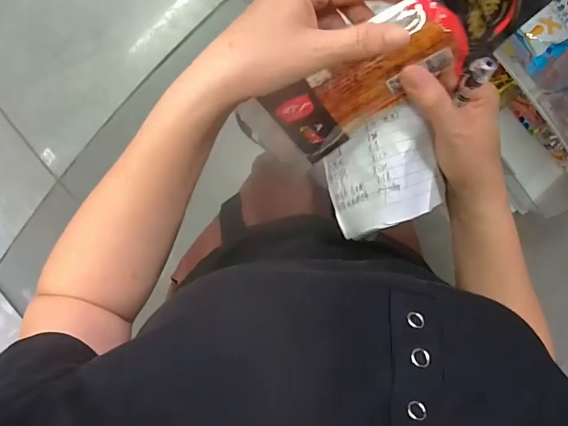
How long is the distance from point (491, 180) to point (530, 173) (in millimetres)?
654

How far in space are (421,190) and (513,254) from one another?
0.329 feet

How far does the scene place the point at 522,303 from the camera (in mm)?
347

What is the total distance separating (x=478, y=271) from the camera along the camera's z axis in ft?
1.150

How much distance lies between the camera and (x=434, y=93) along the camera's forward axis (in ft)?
0.948

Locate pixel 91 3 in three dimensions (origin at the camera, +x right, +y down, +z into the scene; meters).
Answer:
(-0.576, -0.644, 1.214)

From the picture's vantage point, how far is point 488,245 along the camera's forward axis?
34.1 centimetres

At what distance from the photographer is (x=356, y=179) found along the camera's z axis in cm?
34.1

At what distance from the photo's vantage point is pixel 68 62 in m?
1.244

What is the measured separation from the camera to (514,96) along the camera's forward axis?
2.725ft

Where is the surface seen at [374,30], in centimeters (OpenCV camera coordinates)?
(5.4, -11.0, 26.0)

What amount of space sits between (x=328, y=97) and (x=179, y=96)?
0.096 meters

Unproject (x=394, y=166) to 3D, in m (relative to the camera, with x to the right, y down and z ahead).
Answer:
(0.077, -0.033, 0.318)

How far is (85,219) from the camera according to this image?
0.300 meters

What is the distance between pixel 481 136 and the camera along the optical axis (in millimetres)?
309
